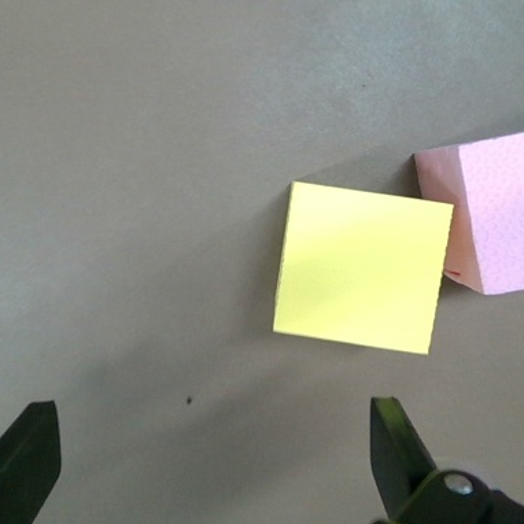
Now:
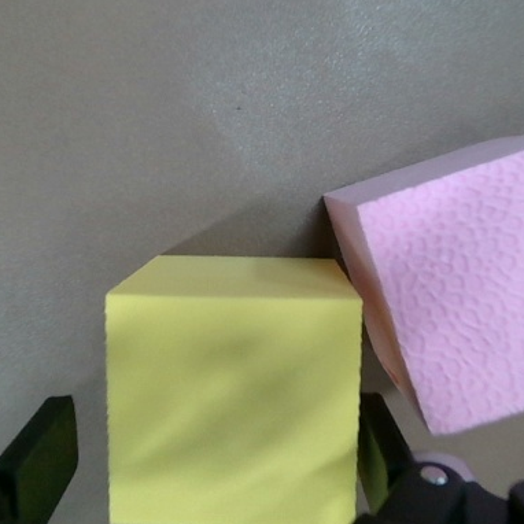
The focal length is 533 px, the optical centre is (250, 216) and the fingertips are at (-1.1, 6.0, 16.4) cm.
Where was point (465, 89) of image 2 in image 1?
[522, 92]
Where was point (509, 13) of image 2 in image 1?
out of view
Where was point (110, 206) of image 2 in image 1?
[264, 142]
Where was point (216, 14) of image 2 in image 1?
[356, 18]
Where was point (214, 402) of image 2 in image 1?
[351, 261]
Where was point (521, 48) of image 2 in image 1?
out of view
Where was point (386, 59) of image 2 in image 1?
[470, 65]
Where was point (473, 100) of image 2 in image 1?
out of view
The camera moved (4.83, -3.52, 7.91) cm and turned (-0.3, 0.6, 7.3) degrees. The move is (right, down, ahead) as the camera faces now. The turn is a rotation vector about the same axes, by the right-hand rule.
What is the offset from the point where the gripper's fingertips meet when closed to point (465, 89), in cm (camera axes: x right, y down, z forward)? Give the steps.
Match in image 1: (522, 92)
Lens distortion: small, but the shift is too small to rely on once the turn is undone
Estimated depth: about 17.9 cm
Right of the camera = (x - centre x) * depth / focal length = (465 - 250) * 17.9 / 533 = 7.2 cm
Down from the camera = (y - centre y) * depth / focal length = (89 - 216) * 17.9 / 533 = -4.3 cm
From the fingertips = (right, down, depth) - fingertips = (7.2, -4.3, 17.9) - (-1.1, 6.0, 16.4) = (8.3, -10.3, 1.5) cm
Is that point where the fingertips would close? no
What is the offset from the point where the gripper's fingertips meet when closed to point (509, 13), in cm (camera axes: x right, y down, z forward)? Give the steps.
Match in image 1: out of view, so can't triangulate
Estimated depth: about 17.6 cm
Right of the camera: about 8.7 cm
Down from the camera: about -6.8 cm
From the fingertips = (right, down, depth) - fingertips = (8.7, -6.8, 17.6) - (-1.1, 6.0, 16.4) = (9.8, -12.8, 1.2) cm
Is that point where the fingertips would close? no
